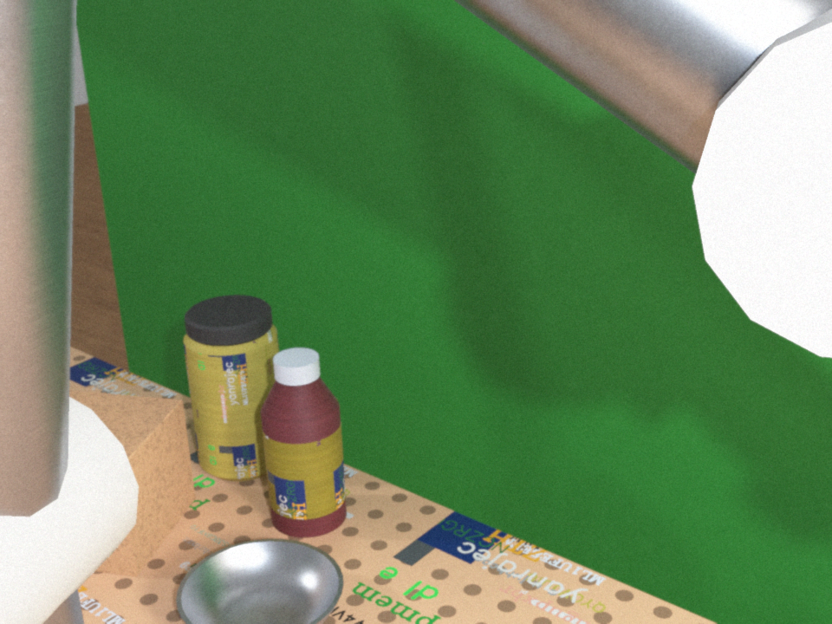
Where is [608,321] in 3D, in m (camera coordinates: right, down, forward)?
(0.143, 0.007, 0.804)

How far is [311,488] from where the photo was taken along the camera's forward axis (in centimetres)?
72.7

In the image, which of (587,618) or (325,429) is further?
(325,429)

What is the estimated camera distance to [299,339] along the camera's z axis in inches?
41.10

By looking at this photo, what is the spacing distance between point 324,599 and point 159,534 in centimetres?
14.0

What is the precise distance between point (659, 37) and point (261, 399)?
0.538 metres

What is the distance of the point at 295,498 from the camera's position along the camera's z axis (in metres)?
0.730

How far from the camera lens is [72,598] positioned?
493 millimetres

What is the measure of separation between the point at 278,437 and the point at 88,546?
0.242m

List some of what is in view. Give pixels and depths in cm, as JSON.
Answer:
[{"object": "bottle", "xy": [303, 448], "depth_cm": 71.4}]

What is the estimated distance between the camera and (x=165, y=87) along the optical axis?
1.049 m

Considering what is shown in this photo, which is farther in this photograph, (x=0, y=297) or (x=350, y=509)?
(x=350, y=509)

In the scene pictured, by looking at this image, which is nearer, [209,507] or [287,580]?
[287,580]

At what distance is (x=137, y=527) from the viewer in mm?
703

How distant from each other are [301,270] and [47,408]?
0.582 meters

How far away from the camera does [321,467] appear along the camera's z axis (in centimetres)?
72.4

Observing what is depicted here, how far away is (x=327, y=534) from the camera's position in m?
0.745

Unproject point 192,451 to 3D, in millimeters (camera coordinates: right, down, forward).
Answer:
(-175, 110, 852)
